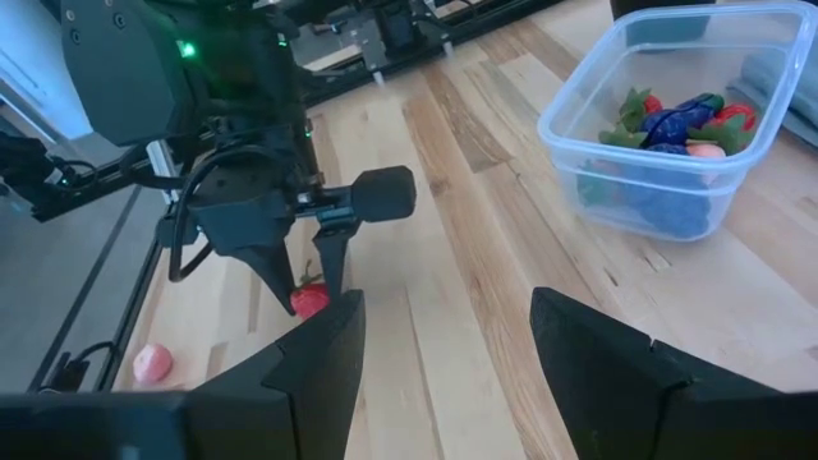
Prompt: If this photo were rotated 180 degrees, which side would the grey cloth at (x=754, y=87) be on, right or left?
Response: left

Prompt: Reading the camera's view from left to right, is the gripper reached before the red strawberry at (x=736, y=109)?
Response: yes

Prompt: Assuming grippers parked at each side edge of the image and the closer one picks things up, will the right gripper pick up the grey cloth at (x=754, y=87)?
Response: yes

